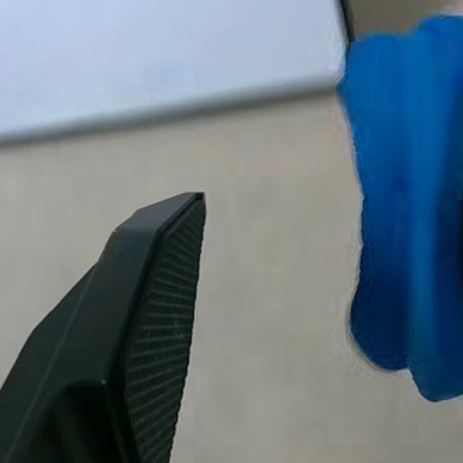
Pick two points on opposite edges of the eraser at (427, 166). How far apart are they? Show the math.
Physical span ~ 6.8 cm
Endpoints: (427, 18), (427, 399)
Span in the image = 399 - 18 = 381 px
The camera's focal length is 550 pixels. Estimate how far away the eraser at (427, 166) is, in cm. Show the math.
Distance = focal length * physical span / span in the image = 550 * 6.8 / 381 = 9.8 cm
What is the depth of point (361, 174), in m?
0.102
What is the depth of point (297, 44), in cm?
22.6
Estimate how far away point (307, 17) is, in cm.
21.9
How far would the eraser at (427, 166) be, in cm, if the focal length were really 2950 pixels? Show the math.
Distance = focal length * physical span / span in the image = 2950 * 6.8 / 381 = 52.7 cm
